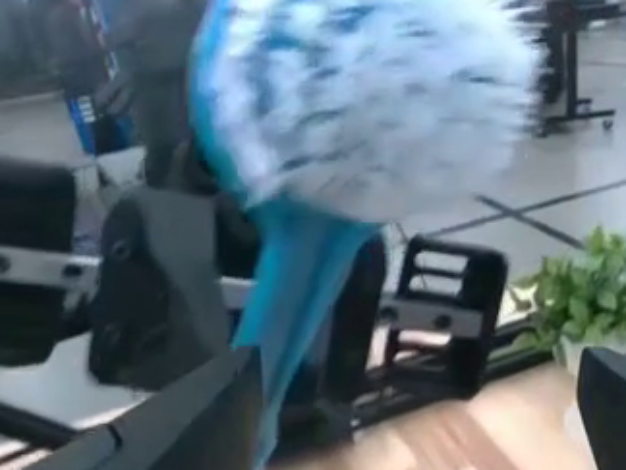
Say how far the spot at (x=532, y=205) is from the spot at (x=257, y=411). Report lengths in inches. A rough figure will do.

126

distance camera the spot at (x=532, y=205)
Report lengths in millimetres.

3100

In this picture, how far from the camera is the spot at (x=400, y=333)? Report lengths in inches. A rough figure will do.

10

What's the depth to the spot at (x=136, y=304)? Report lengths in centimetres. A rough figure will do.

21

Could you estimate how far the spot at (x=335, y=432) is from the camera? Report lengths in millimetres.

647

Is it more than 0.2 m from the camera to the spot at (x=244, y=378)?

No.

